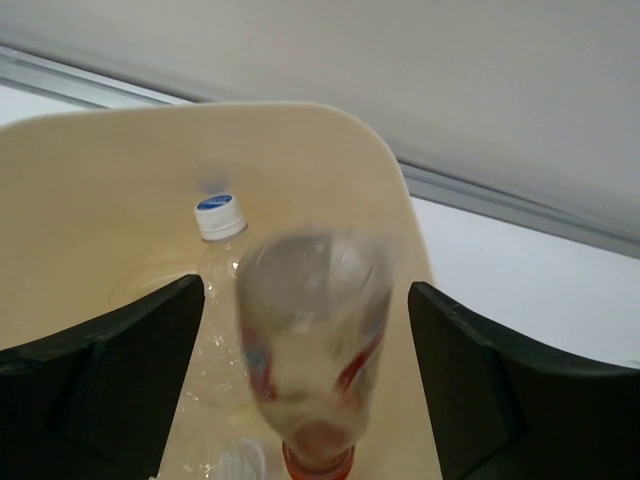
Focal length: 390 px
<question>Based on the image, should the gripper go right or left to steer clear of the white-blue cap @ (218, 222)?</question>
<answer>Right.</answer>
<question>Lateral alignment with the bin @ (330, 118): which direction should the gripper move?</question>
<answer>Right.</answer>
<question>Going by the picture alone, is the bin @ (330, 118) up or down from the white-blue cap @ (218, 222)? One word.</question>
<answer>Up.</answer>
